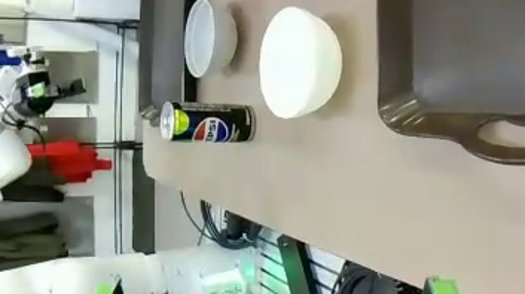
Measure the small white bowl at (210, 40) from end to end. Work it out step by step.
Real span: about 9.4 cm
Edge pixels: (211, 5), (211, 73)
Span in the image = 73 - 5 = 68 px
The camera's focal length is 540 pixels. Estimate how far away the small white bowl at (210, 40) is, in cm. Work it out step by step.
Depth = focal length * real span / span in the image = 540 * 9.4 / 68 = 74.6 cm
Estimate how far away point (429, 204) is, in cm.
43.5
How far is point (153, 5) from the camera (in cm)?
108.4
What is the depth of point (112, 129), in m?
4.186
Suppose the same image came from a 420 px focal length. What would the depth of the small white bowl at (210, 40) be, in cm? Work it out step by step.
Depth = focal length * real span / span in the image = 420 * 9.4 / 68 = 58.1 cm
